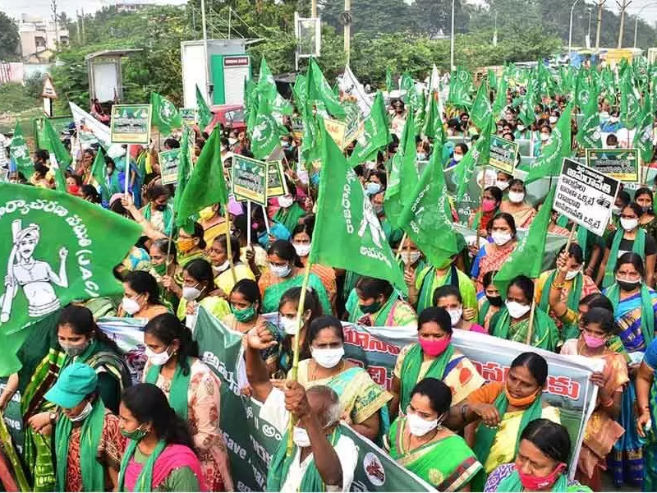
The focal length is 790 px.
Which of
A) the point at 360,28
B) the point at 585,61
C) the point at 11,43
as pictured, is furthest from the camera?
the point at 360,28

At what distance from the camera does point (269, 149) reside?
9.67 meters

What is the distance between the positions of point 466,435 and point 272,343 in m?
1.14

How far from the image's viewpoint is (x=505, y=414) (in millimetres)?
3710

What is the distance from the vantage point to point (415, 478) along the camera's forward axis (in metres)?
3.07

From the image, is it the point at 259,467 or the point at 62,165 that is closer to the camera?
the point at 259,467

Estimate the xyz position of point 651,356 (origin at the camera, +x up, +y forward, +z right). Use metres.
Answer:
(-0.60, 4.37, 1.78)

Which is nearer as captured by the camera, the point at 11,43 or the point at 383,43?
the point at 383,43

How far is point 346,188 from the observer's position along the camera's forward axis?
3542 millimetres

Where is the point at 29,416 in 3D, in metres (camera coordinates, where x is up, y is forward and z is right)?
(-0.87, 4.04, -1.53)

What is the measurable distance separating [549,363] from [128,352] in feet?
8.00

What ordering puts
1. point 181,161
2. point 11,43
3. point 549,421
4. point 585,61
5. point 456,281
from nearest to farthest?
point 549,421 < point 456,281 < point 181,161 < point 585,61 < point 11,43

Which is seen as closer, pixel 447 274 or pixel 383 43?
pixel 447 274

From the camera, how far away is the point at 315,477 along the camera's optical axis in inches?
124

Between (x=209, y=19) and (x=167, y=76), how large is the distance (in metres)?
3.78

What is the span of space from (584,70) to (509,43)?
33303 mm

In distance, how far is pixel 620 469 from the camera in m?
4.83

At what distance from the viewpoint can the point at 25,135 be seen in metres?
26.2

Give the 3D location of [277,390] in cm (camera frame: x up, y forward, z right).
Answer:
(-69, 381, -25)

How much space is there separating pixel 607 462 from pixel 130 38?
1440 inches

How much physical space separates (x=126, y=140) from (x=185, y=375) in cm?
634

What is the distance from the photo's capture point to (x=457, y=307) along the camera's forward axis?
4.71 meters

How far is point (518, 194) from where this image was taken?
811 cm
